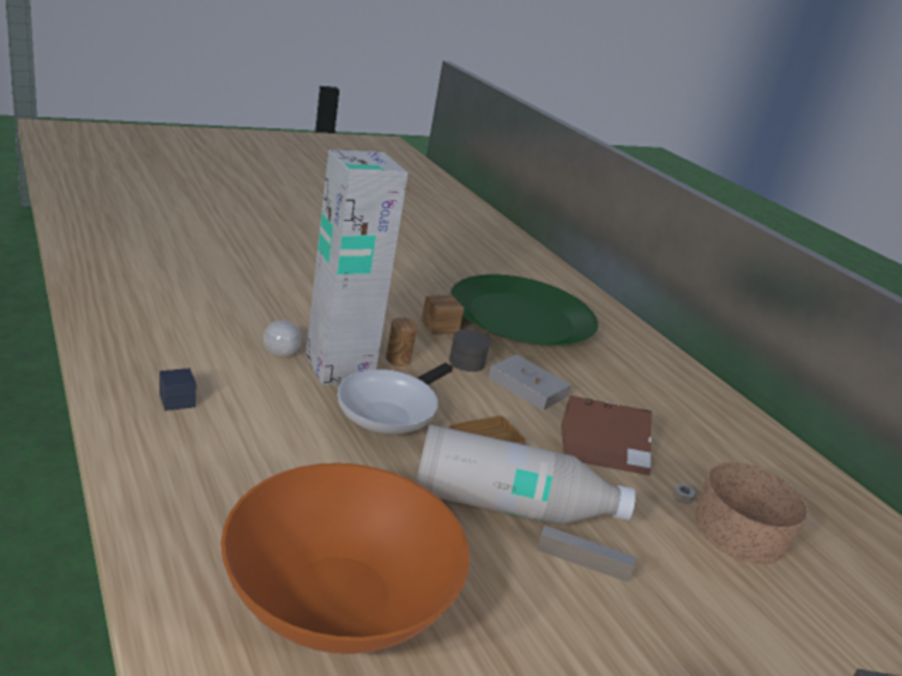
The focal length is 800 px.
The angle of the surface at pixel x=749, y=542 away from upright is 5 degrees.
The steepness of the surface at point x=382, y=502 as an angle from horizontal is 59 degrees.
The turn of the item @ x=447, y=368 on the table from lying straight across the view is 54 degrees.
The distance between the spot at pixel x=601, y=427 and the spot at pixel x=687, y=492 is 11.2 cm.
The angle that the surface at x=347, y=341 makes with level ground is 90 degrees.
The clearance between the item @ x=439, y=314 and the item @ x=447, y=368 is 8.1 cm.
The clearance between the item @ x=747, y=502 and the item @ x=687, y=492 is 0.8 cm.
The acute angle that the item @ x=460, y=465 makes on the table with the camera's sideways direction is 7 degrees.
